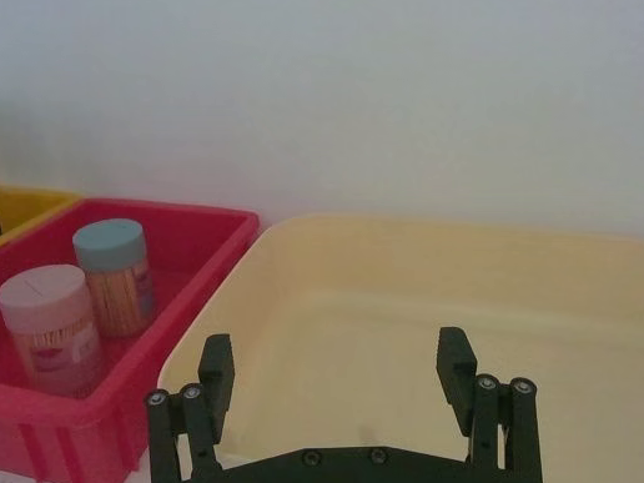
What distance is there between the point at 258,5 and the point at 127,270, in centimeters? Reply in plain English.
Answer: The Euclidean distance from the point at 258,5 to the point at 127,270 measures 22.2cm.
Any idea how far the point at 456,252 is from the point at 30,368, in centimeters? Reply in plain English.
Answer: A straight line from the point at 456,252 to the point at 30,368 would be 31.2cm long.
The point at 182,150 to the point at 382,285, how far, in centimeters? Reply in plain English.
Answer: As the crow flies, the point at 182,150 to the point at 382,285 is 22.0cm.
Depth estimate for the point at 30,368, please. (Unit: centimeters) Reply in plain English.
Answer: The distance between the lens and the point at 30,368 is 30.0cm.
